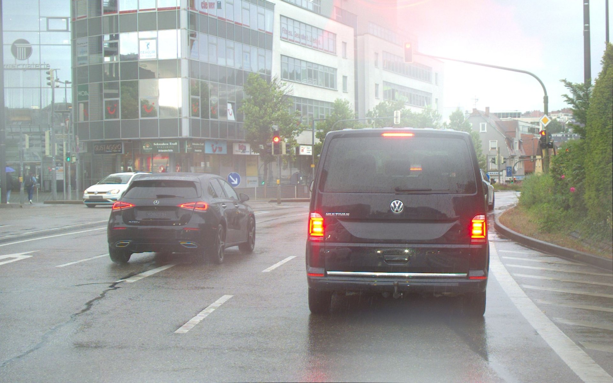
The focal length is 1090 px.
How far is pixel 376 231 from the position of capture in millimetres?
10327

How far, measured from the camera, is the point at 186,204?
16569 mm

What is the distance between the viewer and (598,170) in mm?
19927

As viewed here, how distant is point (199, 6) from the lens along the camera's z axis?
79805mm

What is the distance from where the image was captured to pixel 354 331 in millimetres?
10683

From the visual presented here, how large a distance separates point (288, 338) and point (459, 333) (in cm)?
166

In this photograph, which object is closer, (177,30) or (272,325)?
(272,325)

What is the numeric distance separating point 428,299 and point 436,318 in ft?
0.85

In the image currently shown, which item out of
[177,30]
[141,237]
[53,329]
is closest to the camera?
[53,329]

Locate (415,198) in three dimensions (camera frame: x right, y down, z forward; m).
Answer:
(1.08, 0.11, 10.64)

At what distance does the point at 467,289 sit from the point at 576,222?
13692 millimetres

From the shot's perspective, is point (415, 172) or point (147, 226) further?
point (147, 226)

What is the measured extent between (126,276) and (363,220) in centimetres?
658

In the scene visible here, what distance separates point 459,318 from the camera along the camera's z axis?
10.6m

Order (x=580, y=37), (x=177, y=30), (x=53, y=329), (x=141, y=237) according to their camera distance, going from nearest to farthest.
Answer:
(x=53, y=329) < (x=141, y=237) < (x=580, y=37) < (x=177, y=30)

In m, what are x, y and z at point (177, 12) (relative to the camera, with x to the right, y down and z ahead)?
(-9.24, -12.62, 79.58)

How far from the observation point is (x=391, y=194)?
10.6 m

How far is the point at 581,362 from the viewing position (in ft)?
29.2

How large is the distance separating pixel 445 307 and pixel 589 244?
10.4 meters

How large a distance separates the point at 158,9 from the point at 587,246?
63692mm

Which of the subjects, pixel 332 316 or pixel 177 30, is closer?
pixel 332 316

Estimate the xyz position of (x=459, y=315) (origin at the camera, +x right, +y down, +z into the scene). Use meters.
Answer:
(1.50, 1.23, 10.59)

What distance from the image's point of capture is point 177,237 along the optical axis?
16.5 meters
